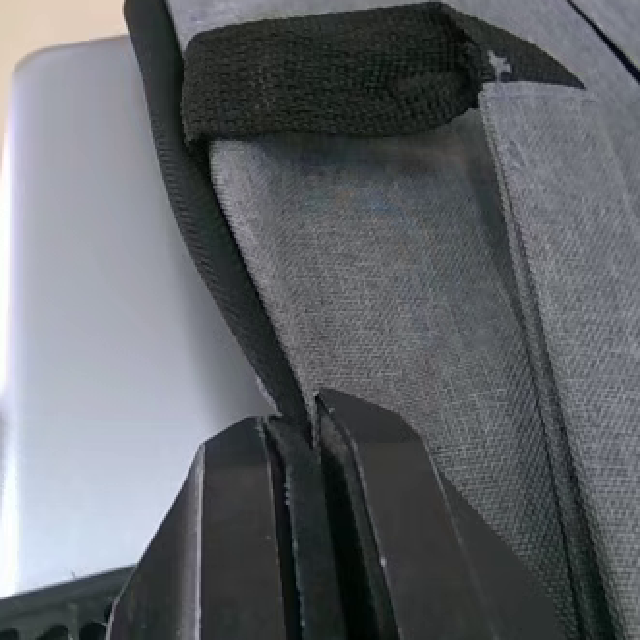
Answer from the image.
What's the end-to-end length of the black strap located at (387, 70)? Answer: 6.3cm
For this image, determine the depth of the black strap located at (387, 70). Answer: 13.0cm
